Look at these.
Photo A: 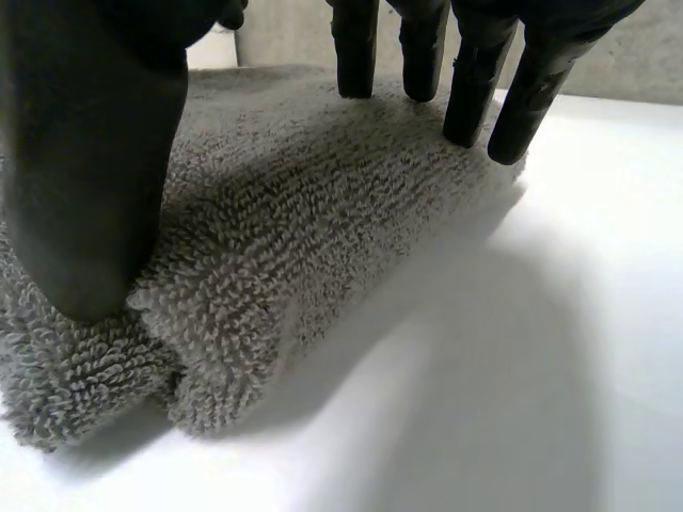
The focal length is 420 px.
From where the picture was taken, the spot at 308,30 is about 0.76 metres away.
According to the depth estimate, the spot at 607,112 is 0.49 metres from the camera.
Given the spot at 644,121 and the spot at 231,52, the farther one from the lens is the spot at 231,52.
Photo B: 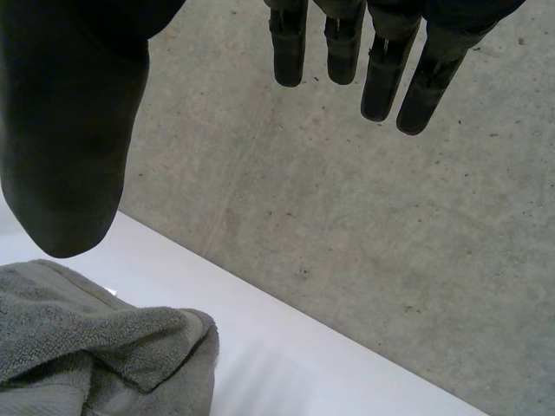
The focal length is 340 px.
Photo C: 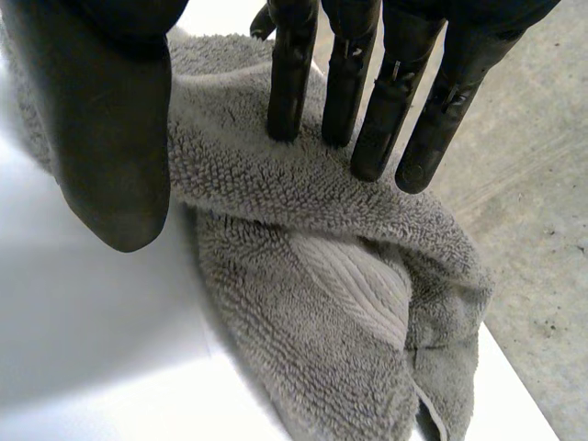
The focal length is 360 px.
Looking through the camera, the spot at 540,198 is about 0.54 metres away.
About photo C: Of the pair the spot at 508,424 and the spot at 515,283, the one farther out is the spot at 515,283.
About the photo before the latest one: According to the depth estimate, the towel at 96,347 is 0.30 metres from the camera.
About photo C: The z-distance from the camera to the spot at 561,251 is 0.52 metres.
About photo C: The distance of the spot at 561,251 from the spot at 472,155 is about 0.19 metres.
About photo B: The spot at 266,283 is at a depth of 0.70 metres.
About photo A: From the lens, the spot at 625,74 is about 0.51 metres away.
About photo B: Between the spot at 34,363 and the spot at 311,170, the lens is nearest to the spot at 34,363.
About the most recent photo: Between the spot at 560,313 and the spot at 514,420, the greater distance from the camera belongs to the spot at 560,313.
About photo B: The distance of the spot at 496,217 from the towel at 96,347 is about 0.61 metres.
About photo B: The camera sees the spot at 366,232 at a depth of 0.64 metres.
